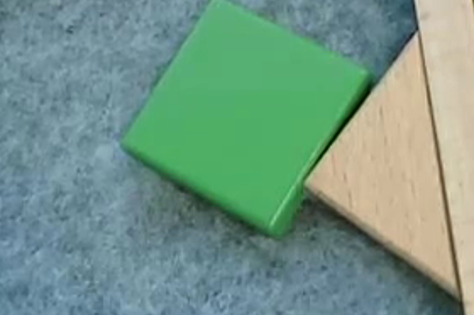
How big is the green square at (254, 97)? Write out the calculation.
Real size: about 3.5 cm
Edge pixels: (200, 193), (290, 34)
Size in pixels = sqrt((290 - 200)^2 + (193 - 34)^2) = 183 px
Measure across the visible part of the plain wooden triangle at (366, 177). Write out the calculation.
Real size: about 2.4 cm
Edge pixels: (307, 187), (439, 165)
Size in pixels = sqrt((439 - 307)^2 + (187 - 165)^2) = 134 px
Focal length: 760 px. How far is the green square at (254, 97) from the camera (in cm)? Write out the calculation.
Depth = focal length * real size / size in pixels = 760 * 3.5 / 183 = 14.5 cm
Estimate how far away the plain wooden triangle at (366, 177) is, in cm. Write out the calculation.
Depth = focal length * real size / size in pixels = 760 * 2.4 / 134 = 13.6 cm
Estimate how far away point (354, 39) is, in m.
0.153
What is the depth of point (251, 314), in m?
0.150
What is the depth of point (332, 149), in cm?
14.1
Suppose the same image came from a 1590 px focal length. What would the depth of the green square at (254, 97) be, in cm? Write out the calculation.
Depth = focal length * real size / size in pixels = 1590 * 3.5 / 183 = 30.4 cm
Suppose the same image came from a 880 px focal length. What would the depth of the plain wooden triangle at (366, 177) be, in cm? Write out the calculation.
Depth = focal length * real size / size in pixels = 880 * 2.4 / 134 = 15.8 cm
